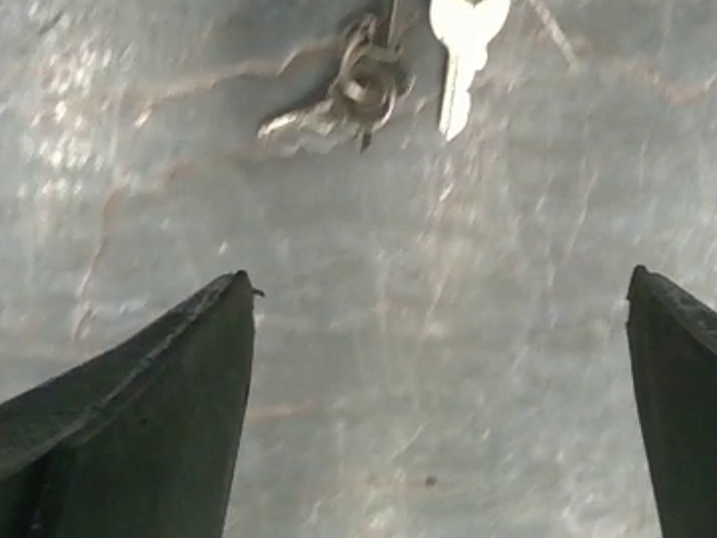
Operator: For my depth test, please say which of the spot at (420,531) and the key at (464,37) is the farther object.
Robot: spot at (420,531)
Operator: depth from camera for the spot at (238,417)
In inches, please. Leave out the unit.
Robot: 5.7
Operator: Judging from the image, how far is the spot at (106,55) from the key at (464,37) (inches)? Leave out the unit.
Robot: 3.1
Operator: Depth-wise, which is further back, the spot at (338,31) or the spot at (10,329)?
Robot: spot at (10,329)
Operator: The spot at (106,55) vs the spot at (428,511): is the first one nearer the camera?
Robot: Yep
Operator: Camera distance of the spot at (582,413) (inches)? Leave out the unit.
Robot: 10.0
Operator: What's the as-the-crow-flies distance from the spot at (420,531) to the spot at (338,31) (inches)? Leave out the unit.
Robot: 6.1
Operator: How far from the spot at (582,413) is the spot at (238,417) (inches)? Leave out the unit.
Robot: 5.5
